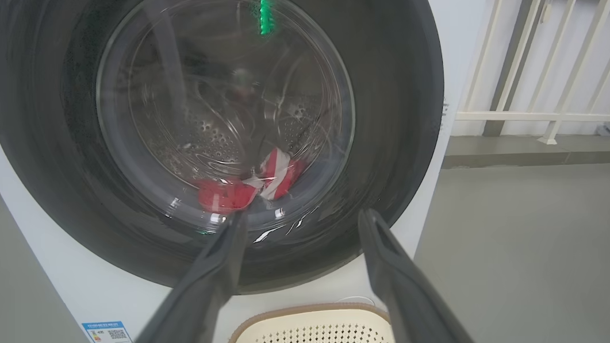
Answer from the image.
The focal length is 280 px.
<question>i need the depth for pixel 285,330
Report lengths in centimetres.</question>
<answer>I'd say 49.5cm.</answer>
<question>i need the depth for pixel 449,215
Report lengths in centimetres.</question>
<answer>I'd say 104.5cm.</answer>
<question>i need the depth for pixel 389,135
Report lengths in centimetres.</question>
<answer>I'd say 34.4cm.</answer>
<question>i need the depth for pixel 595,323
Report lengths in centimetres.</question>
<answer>I'd say 61.8cm.</answer>
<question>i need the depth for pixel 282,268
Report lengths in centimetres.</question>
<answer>I'd say 40.5cm.</answer>
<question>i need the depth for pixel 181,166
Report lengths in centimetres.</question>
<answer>I'd say 44.9cm.</answer>
